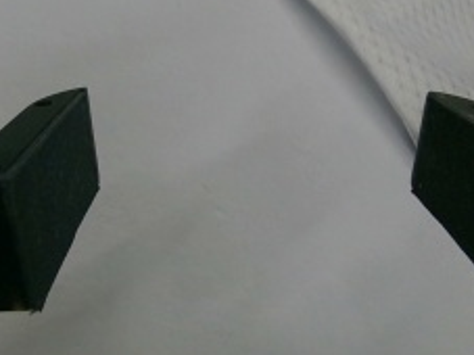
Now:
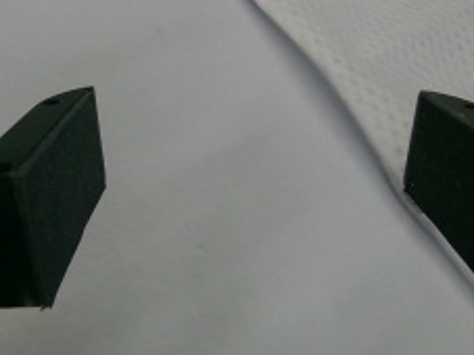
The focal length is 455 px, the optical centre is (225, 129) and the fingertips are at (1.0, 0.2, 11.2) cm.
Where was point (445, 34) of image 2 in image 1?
out of view
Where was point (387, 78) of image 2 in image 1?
[407, 39]
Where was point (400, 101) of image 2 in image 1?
[422, 62]
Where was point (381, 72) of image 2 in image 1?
[401, 33]
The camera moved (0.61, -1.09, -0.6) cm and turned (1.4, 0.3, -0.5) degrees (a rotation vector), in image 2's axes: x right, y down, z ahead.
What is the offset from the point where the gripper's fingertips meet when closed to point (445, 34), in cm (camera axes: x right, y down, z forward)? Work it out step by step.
Match in image 1: out of view, so can't triangulate
Estimated depth ≈ 24.3 cm
Right of the camera = (x - centre x) × depth / focal length = (445 - 225) × 24.3 / 455 = 11.7 cm
Down from the camera = (y - centre y) × depth / focal length = (34 - 129) × 24.3 / 455 = -5.1 cm
From the fingertips = (right, down, depth) - fingertips = (11.7, -5.1, 24.3) - (1.0, 0.2, 11.2) = (10.7, -5.3, 13.1) cm
Would the fingertips close on that exact spot? no
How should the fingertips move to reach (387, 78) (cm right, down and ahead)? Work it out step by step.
Match in image 1: (407, 39)
Lens distortion: small
Without the rotation = (407, 39) rotated by (-1.4, -0.3, 0.5) degrees = (404, 52)
Disparity in y = 52 - 78 = -26 px
Pixels from centre = 52 - 129 = -77 px
Depth = (focal length × move down - pixels from centre × move ahead) / disparity = (455 × (-1.09) - (-77) × (-0.6)) / (-26) = (-495.95 - 46.2) / (-26) = -542.15 / (-26) = 20.9 cm
Right of the camera = (x - centre x) × depth / focal length = (387 - 225) × 20.9 / 455 = 7.4 cm
Down from the camera = (y - centre y) × depth / focal length = (78 - 129) × 20.9 / 455 = -2.3 cm
From the fingertips = (right, down, depth) - fingertips = (7.4, -2.3, 20.9) - (1.0, 0.2, 11.2) = (6.4, -2.5, 9.7) cm
Would the fingertips close on that exact spot? no
